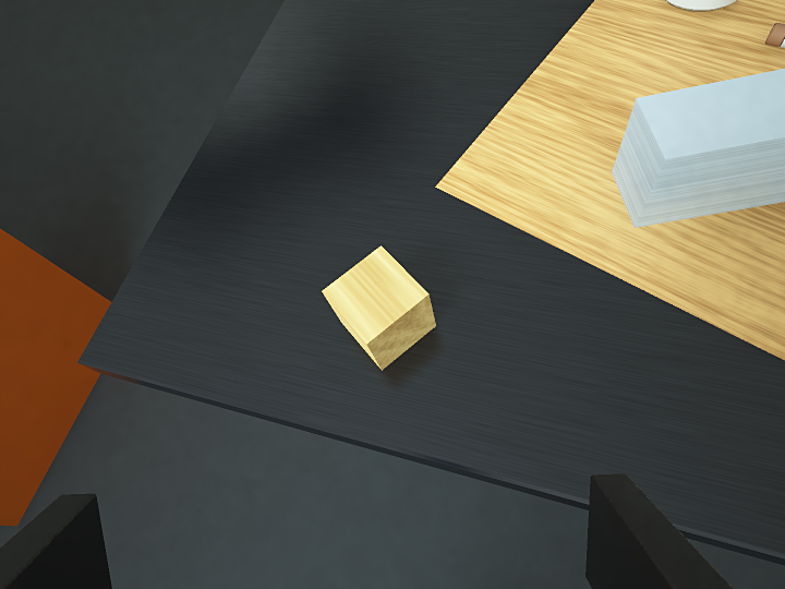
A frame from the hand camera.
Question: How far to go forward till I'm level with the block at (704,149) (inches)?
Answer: 7.7 inches

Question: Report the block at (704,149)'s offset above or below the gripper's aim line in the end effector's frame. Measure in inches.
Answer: up: 3.2 inches

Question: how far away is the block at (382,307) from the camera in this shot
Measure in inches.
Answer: 10.8 inches

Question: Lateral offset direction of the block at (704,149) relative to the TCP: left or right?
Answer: right

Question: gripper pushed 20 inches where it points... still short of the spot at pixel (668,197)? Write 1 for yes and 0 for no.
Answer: 0

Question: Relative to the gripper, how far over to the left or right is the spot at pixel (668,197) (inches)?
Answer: right: 6.9 inches

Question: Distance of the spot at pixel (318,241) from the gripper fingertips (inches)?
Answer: 11.4 inches

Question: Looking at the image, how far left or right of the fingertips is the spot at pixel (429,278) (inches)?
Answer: right: 1.4 inches

